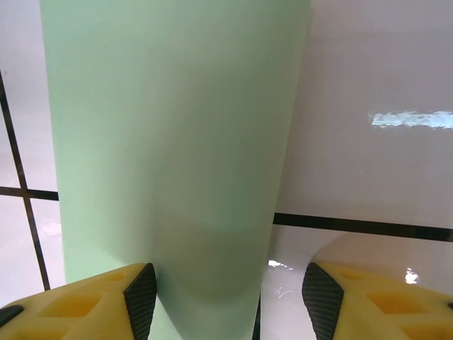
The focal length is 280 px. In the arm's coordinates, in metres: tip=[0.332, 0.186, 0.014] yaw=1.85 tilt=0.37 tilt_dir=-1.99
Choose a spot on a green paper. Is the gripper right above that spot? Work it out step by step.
Green paper: pixel (172, 92)
Where the gripper would land: (234, 272)
Error right in the picture ≈ -0.017 m
Error up in the picture ≈ 0.059 m
Picture right, in the arm's axes = (cos(yaw), sin(yaw)) = (cos(1.85), sin(1.85)) = (-0.276, 0.961)
Picture up, in the arm's axes = (-sin(yaw), cos(yaw)) = (-0.961, -0.276)
Move = error right × picture right + error up × picture up = -0.017 × (-0.276, 0.961) + 0.059 × (-0.961, -0.276) = (-0.052, -0.033) m
Goal = tip + move = (0.332, 0.186) + (-0.052, -0.033) = (0.280, 0.153) m
Length of the move = √((-0.052)² + (-0.033)²) = 0.062 m
Lined up (within 0.02 m)? 0.062 ≥ 0.02, so no
